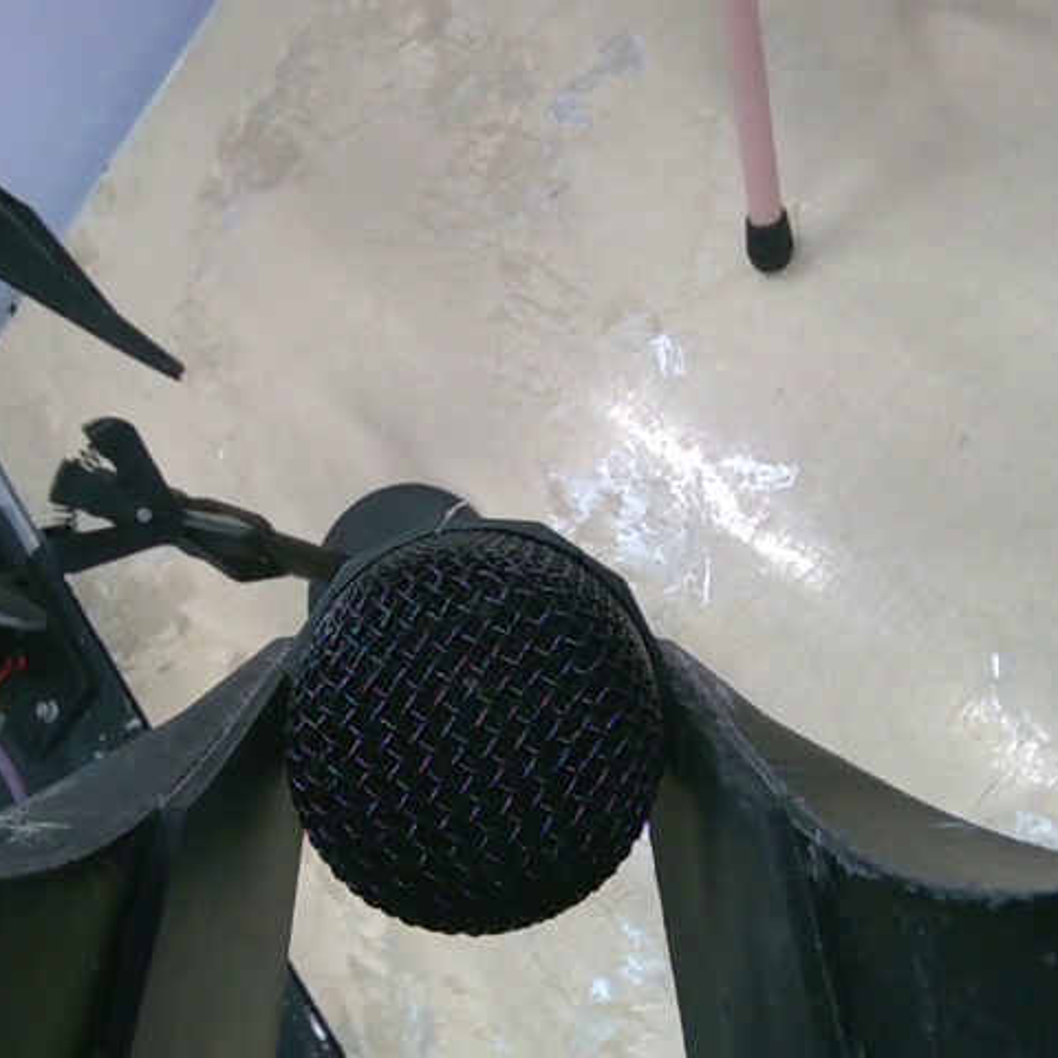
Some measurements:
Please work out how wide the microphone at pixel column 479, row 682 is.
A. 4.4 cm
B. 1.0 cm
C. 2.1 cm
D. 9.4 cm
A

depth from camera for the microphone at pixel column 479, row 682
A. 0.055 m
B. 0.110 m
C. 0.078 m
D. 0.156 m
B

